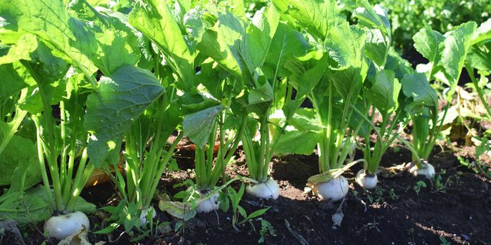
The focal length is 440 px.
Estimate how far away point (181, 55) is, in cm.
66.5
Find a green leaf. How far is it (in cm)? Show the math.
Position in the image: (117, 109)
Endpoints: (89, 156), (141, 69)
Apparent size = √((141 − 89)² + (156 − 69)²) = 101 px
Actual size ≈ 14.3 cm
Depth = focal length × actual size ÷ apparent size = 440 × 14.3 ÷ 101 = 62.3 cm
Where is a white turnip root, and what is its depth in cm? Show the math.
Position in the image: (65, 224)
Endpoints: (44, 230), (88, 219)
Apparent size = √((88 − 44)² + (230 − 219)²) = 45 px
Actual size ≈ 7.0 cm
Depth = focal length × actual size ÷ apparent size = 440 × 7.0 ÷ 45 = 68.4 cm
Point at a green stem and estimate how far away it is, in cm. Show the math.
Position in the image: (51, 152)
Endpoints: (38, 79), (60, 210)
Apparent size = √((60 − 38)² + (210 − 79)²) = 133 px
Actual size ≈ 20.8 cm
Depth = focal length × actual size ÷ apparent size = 440 × 20.8 ÷ 133 = 68.8 cm
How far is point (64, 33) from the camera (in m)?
0.584
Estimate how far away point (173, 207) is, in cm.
75.8
